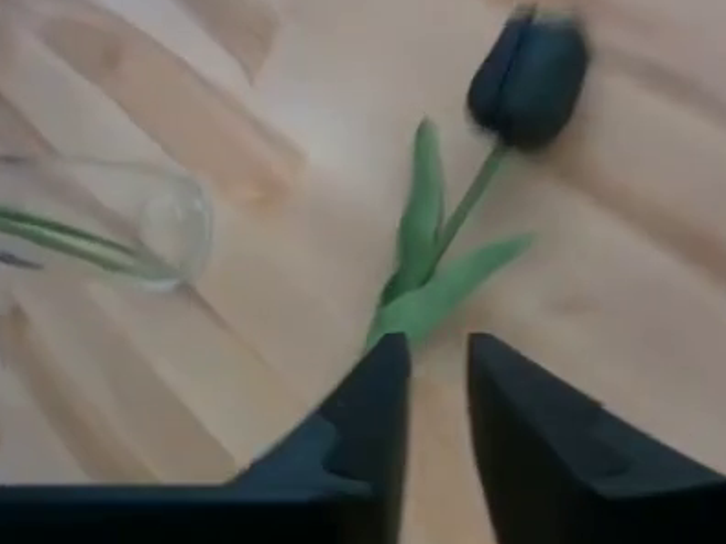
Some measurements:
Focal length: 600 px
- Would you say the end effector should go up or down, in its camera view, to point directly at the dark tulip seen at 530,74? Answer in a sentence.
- In the camera picture, the jaws need to travel toward the dark tulip seen at 530,74 by going up.
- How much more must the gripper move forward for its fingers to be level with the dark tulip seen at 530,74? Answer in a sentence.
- The approach depth from the fingertips to the dark tulip seen at 530,74 is about 0.097 metres.
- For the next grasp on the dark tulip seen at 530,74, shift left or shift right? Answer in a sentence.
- Measured against the claw, the dark tulip seen at 530,74 lies right.
